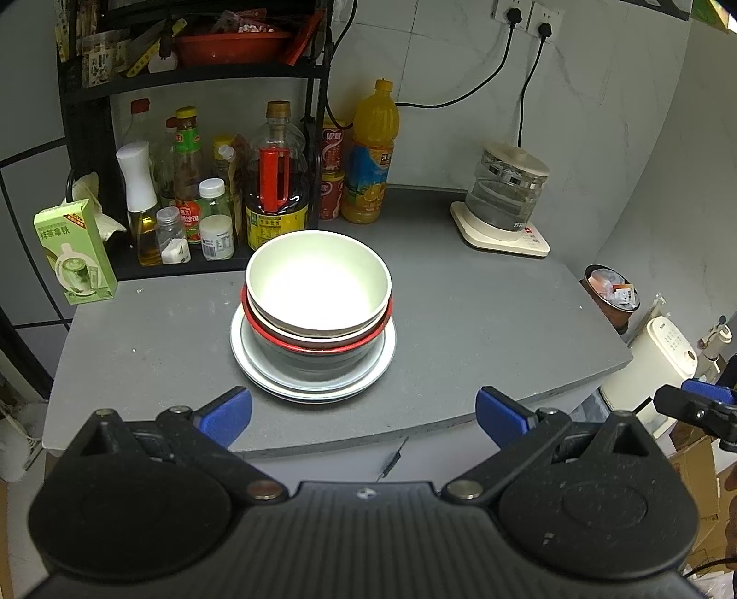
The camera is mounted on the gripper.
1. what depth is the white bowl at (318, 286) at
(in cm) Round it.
38 centimetres
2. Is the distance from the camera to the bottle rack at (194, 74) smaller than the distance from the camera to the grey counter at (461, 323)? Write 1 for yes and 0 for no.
1
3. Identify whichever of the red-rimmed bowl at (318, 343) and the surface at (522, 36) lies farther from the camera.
the surface at (522, 36)
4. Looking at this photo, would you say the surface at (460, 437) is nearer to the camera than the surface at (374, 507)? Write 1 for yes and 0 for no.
0
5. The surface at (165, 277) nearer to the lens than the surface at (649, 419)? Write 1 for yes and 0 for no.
1
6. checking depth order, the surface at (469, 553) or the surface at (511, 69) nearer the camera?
the surface at (469, 553)
